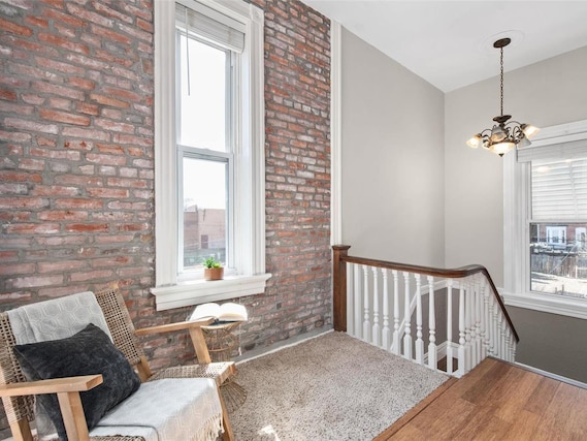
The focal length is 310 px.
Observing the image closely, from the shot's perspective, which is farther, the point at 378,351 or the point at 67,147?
the point at 378,351

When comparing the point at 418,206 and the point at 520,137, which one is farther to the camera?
the point at 418,206

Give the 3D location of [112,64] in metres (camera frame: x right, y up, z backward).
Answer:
(-1.08, 0.93, -1.89)

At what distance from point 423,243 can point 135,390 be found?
3792mm

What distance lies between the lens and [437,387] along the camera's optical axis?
6.76ft

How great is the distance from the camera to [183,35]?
7.53 feet

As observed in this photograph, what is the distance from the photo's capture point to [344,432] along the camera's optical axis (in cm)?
164

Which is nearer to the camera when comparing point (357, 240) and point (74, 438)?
point (74, 438)

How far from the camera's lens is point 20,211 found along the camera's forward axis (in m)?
1.63

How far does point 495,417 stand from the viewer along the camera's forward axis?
1781 mm

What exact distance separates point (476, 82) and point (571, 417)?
160 inches

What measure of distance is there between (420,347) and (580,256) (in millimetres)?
2634

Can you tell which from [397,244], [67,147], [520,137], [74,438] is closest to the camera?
[74,438]

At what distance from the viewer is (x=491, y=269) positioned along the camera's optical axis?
417cm

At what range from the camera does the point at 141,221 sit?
1.98 metres

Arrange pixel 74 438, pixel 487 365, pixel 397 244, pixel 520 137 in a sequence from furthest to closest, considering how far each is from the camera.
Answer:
pixel 397 244 → pixel 520 137 → pixel 487 365 → pixel 74 438

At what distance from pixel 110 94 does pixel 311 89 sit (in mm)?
1679

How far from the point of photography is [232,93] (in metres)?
2.56

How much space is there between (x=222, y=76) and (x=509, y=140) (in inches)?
104

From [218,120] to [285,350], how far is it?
196cm

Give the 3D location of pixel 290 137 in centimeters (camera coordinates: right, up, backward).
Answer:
(-3, 73, -276)

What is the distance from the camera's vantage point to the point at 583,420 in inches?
68.6

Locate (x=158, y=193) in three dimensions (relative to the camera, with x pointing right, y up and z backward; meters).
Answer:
(-0.87, 0.17, -2.02)
